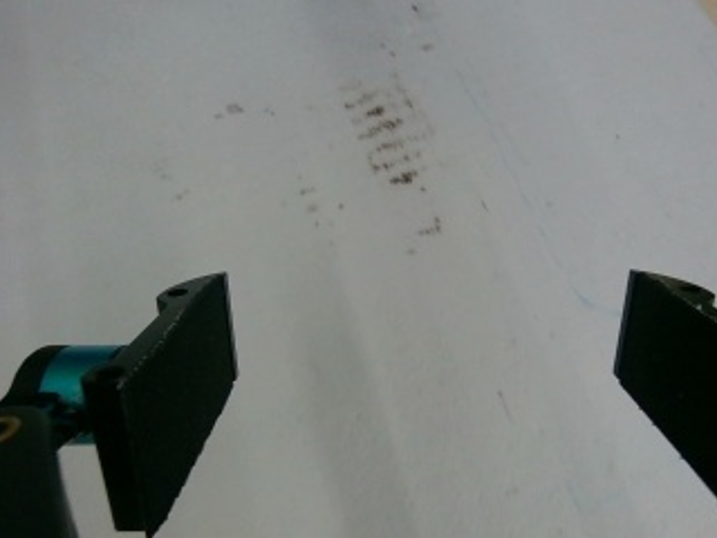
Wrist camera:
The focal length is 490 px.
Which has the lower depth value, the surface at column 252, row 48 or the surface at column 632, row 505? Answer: the surface at column 632, row 505
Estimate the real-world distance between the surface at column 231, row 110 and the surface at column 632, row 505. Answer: about 28.7 cm
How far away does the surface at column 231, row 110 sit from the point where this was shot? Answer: about 27.1 cm
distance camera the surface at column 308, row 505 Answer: about 21.3 cm
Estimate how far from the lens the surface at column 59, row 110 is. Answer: about 26.1 cm
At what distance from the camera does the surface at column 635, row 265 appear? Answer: about 26.7 cm
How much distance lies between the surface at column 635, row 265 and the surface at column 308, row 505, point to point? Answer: about 21.3 cm
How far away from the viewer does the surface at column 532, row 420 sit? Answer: about 23.4 cm
